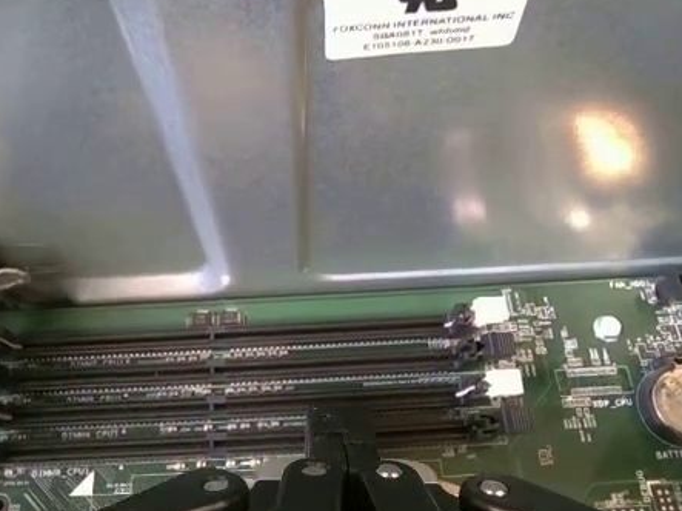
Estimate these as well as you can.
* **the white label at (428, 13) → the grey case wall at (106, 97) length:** 0.06 m
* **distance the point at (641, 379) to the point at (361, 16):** 0.15 m
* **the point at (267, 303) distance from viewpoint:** 0.19 m
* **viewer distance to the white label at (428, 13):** 0.09 m
